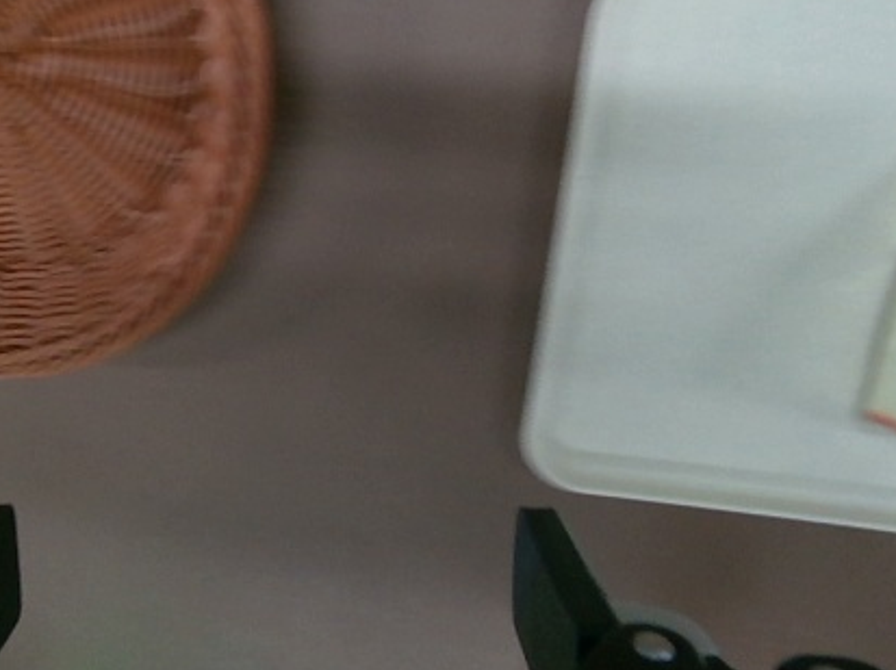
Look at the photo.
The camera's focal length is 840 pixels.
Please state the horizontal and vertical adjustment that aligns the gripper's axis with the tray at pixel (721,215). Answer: 18.7cm to the right, 3.0cm up
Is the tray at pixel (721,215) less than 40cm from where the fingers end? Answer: Yes
